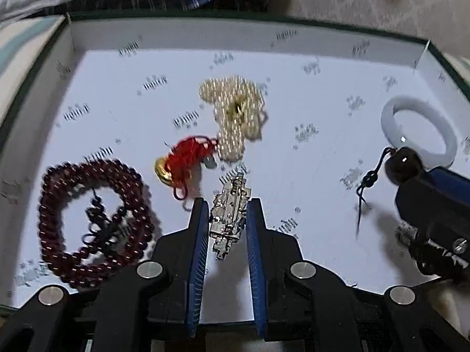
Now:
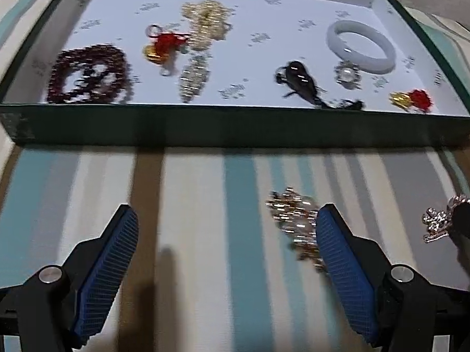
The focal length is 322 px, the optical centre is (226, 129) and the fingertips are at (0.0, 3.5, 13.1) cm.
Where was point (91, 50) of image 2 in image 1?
[90, 169]
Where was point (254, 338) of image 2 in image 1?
out of view
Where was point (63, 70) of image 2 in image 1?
[55, 205]
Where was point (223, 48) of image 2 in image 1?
[261, 153]
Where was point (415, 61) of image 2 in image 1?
out of view
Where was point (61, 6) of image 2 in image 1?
[40, 81]
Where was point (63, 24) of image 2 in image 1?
[42, 111]
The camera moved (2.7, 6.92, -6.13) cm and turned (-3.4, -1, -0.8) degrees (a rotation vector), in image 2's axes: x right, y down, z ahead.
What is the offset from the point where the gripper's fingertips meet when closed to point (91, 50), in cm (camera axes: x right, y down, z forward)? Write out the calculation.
Match in image 1: (90, 169)
Lens distortion: too large to triangulate
Depth ~ 21.9 cm
Right of the camera ~ -10.1 cm
Down from the camera ~ -5.9 cm
Offset = (right, down, depth) - fingertips = (-10.1, -5.9, 21.9) - (0.0, 3.5, 13.1) = (-10.1, -9.4, 8.8) cm
Between the fingers? no
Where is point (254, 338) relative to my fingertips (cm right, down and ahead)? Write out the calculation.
Match in image 1: out of view, so can't triangulate
Depth ~ 11.9 cm
Right of the camera ~ 1.2 cm
Down from the camera ~ 9.2 cm
Offset = (right, down, depth) - fingertips = (1.2, 9.2, 11.9) - (0.0, 3.5, 13.1) = (1.2, 5.7, -1.2) cm
Between the fingers? no
